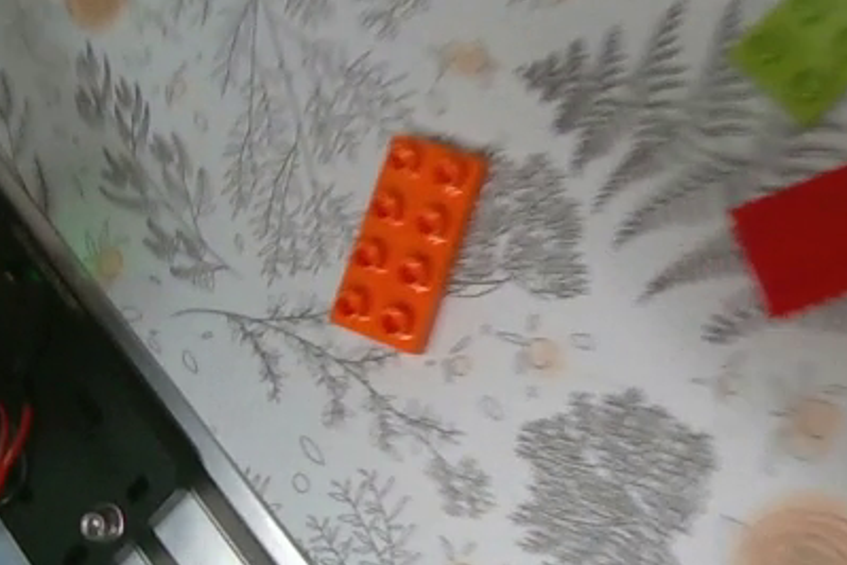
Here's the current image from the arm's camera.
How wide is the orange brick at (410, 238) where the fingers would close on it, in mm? It measures about 32 mm.
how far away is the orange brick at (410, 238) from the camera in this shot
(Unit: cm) Its depth is about 25.6 cm.
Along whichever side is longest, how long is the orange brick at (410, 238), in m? It's 0.064 m long.
